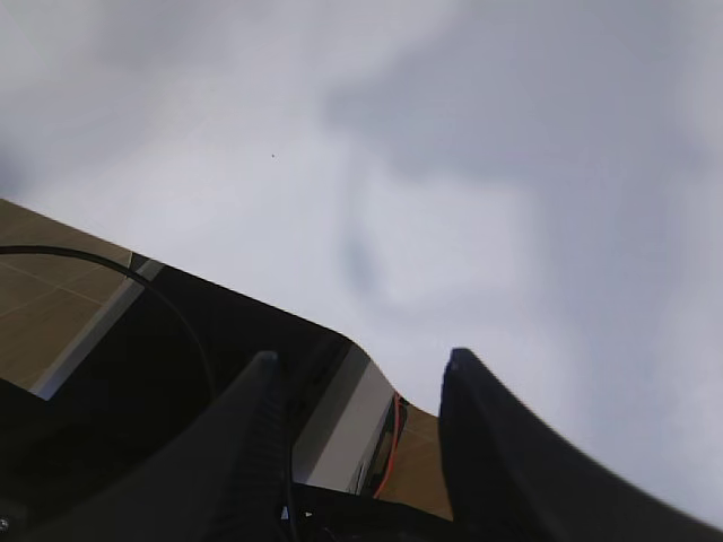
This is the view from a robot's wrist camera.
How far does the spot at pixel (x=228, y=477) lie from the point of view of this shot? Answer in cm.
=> The camera is 7.6 cm from the spot at pixel (x=228, y=477).
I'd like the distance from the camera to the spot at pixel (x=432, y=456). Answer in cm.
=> 122.0 cm.
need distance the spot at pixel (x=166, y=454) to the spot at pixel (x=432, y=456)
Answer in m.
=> Close to 1.230 m.
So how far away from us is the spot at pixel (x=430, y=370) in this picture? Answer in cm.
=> It's about 31.5 cm away.
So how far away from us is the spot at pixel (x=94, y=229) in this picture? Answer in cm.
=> That's 33.2 cm.
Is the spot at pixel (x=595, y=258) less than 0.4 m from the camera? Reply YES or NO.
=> YES
